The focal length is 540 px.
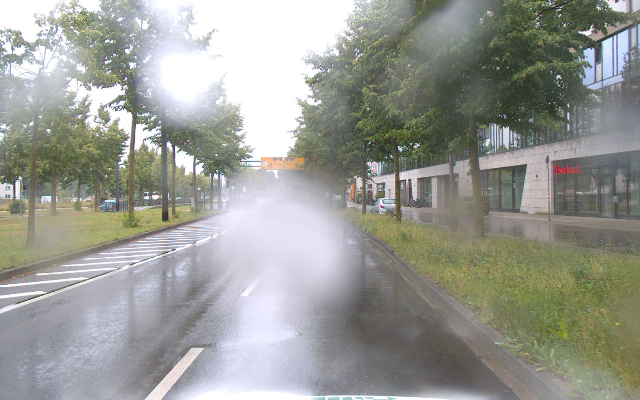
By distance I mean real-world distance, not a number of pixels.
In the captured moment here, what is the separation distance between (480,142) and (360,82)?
35.3ft

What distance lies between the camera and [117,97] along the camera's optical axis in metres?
23.0

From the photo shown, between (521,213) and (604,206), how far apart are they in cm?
531

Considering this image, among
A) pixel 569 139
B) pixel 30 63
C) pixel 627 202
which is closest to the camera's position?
pixel 30 63

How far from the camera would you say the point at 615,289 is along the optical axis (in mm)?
6789

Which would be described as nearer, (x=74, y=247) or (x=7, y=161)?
(x=74, y=247)

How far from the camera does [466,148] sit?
14.6 meters

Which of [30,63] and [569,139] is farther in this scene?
[569,139]

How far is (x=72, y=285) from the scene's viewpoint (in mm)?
9695

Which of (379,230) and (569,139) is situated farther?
(569,139)

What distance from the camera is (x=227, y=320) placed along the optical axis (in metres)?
6.99

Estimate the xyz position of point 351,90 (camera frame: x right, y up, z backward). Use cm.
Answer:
(120, 463, -2469)

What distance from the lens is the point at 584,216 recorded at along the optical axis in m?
30.4

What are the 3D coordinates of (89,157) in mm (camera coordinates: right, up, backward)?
(-21867, 3443, -49964)

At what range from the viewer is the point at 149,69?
2204cm

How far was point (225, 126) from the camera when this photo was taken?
42.3 meters

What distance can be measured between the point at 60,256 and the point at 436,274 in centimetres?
867

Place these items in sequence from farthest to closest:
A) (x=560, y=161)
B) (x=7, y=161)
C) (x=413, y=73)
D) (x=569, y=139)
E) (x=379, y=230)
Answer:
(x=7, y=161) > (x=560, y=161) > (x=569, y=139) > (x=379, y=230) > (x=413, y=73)

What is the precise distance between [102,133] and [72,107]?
26.8 feet

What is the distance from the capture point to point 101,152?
5228cm

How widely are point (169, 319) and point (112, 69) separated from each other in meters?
20.0

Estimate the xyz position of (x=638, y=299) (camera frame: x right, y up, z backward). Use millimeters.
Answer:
(3606, -1133, -6196)

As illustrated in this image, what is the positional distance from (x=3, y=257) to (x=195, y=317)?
8632mm
